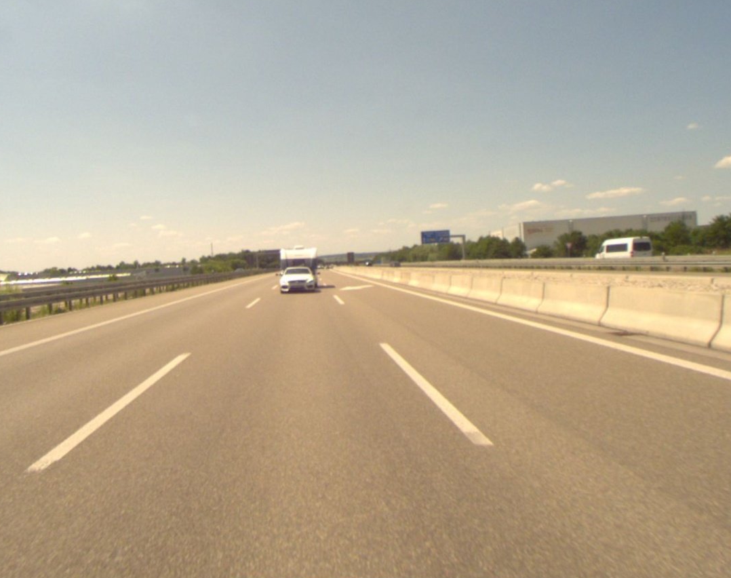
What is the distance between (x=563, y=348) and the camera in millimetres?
11192

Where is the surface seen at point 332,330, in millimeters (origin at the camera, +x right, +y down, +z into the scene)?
(-867, 981, 14828)

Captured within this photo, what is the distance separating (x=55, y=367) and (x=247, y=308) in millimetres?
12304

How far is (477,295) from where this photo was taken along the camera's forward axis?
23.0 m

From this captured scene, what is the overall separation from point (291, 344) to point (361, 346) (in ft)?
5.10

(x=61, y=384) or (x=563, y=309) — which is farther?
(x=563, y=309)

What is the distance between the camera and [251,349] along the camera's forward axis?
38.7 feet

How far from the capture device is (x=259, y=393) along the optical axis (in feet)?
25.9

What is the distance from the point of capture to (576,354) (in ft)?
34.3

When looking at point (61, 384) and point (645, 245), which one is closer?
point (61, 384)

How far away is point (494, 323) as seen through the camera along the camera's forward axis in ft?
50.8

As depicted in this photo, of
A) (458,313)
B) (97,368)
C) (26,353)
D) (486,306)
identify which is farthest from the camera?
(486,306)

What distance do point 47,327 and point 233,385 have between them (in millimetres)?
11727

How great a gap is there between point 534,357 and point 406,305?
37.4 feet

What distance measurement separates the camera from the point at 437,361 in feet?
32.9

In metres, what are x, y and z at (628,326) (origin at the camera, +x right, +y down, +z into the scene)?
(4.97, 0.72, 12.57)

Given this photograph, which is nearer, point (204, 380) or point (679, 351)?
point (204, 380)

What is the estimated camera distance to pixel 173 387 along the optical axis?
27.6 feet

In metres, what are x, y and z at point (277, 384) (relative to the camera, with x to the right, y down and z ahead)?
(-1.25, 1.30, 8.40)

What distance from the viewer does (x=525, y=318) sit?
16535mm

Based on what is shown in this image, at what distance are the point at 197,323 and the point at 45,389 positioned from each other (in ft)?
30.1

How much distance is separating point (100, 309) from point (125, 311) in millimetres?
2436

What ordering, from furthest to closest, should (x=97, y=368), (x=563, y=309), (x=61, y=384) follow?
(x=563, y=309), (x=97, y=368), (x=61, y=384)
